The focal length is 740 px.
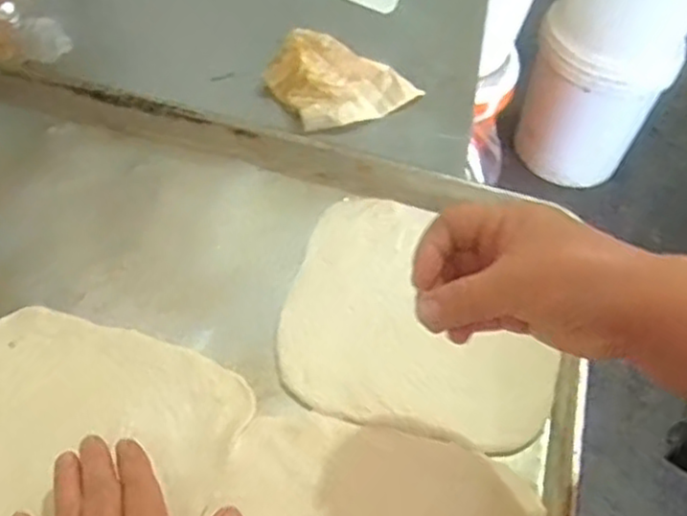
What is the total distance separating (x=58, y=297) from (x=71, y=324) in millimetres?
29

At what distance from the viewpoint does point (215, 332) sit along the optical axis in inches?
19.43

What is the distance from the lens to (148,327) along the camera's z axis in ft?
1.615

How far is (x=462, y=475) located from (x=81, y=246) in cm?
30.7

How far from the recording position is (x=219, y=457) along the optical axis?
444 mm

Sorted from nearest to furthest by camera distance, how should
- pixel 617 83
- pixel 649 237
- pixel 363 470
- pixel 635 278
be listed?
pixel 635 278, pixel 363 470, pixel 617 83, pixel 649 237

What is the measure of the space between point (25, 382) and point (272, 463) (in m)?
0.163

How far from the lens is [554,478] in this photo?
450 mm

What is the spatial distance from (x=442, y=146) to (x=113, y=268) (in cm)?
34.7

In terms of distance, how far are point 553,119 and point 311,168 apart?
1236 mm

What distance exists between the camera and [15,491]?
1.386ft

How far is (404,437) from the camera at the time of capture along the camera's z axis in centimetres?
45.6

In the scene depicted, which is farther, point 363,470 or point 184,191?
point 184,191

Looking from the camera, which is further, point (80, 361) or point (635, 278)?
point (80, 361)

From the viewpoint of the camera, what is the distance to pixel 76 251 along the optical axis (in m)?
0.526

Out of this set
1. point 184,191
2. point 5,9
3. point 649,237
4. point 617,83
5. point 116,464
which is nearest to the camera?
point 116,464

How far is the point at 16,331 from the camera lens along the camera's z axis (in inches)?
18.80

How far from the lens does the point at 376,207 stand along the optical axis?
0.567 m

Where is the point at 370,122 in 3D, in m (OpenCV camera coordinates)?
(0.026, -0.131, 0.714)

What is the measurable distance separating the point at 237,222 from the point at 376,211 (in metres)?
0.106

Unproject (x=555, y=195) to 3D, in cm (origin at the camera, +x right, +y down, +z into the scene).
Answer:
(52.6, -15.6, 183.2)

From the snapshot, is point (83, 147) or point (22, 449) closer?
point (22, 449)

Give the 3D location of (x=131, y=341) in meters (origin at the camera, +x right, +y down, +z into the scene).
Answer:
(-0.138, 0.055, 0.480)
